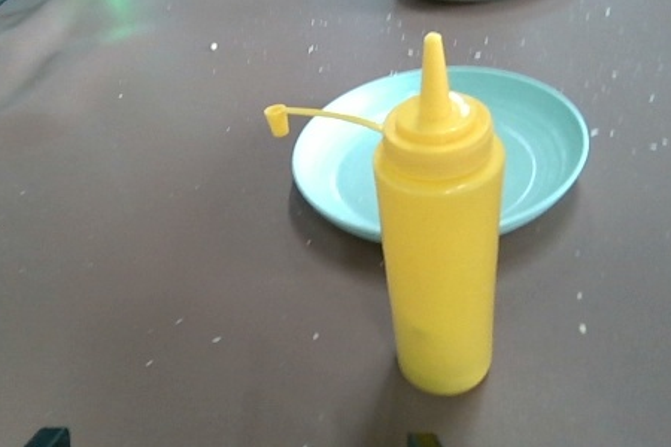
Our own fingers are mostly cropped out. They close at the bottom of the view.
<question>gap between jaw tips and the bottle @ 439,154, in m? Answer in JSON.</question>
<answer>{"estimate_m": 0.111}</answer>
<question>Is the blue plate @ 542,128 further left than the gripper is? Answer in JSON.</question>
<answer>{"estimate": false}</answer>
<question>How much does the wrist need to advance for the fingertips to be even with the blue plate @ 542,128, in m? Answer in JSON.</question>
<answer>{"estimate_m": 0.255}</answer>
<question>In the gripper's own coordinates, how far up or down is the blue plate @ 542,128 from its approach axis, in m? Answer in JSON. Positive means down.</question>
<answer>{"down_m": -0.106}</answer>
